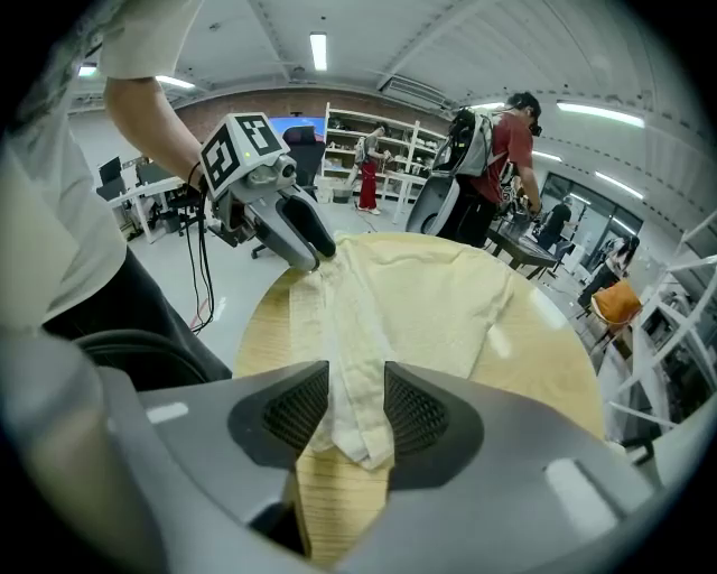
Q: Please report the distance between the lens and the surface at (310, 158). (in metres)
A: 1.297 m
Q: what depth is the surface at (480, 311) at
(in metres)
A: 0.199 m
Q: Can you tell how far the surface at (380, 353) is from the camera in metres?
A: 0.147 m
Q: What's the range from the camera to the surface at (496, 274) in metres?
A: 0.268 m
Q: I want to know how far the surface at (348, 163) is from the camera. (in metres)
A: 3.532 m
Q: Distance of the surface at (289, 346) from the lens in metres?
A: 0.147 m
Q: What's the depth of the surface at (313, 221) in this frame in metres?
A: 0.212 m
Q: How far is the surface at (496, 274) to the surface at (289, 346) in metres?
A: 0.357 m
